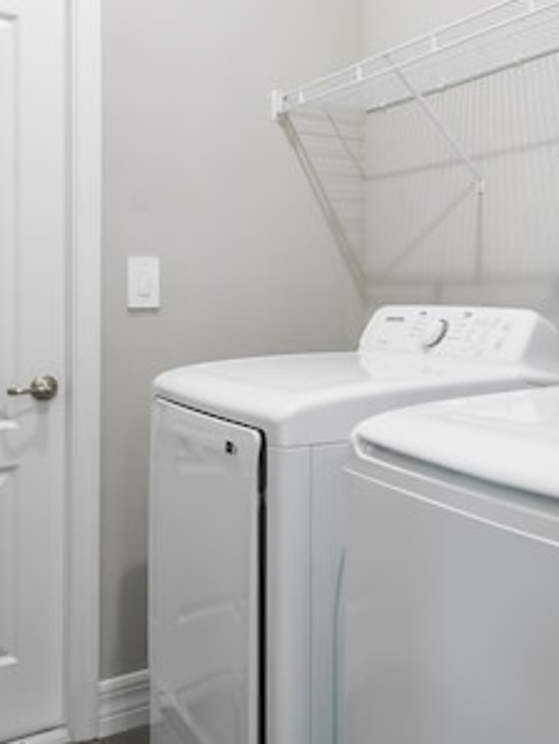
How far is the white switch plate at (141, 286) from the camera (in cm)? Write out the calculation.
Endpoints: (143, 255), (143, 311)
True span: about 14.8 cm
Span in pixels = 311 - 255 = 56 px
Focal length: about 800 px
Distance = focal length * true span / span in pixels = 800 * 14.8 / 56 = 211.4 cm
